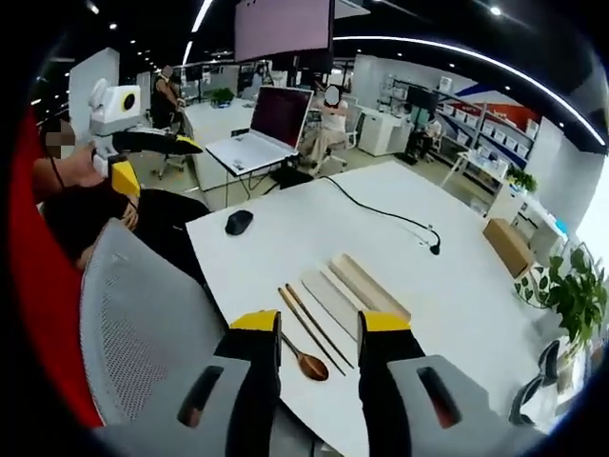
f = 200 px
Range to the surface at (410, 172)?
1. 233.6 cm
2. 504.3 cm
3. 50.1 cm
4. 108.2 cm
4
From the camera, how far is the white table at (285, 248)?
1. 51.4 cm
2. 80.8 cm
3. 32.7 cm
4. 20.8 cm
1
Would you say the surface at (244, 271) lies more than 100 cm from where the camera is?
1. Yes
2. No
2
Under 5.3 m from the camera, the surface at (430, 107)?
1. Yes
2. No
1
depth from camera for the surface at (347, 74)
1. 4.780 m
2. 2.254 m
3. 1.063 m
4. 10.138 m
1
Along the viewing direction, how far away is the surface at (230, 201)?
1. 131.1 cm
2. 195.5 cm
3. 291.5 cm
2
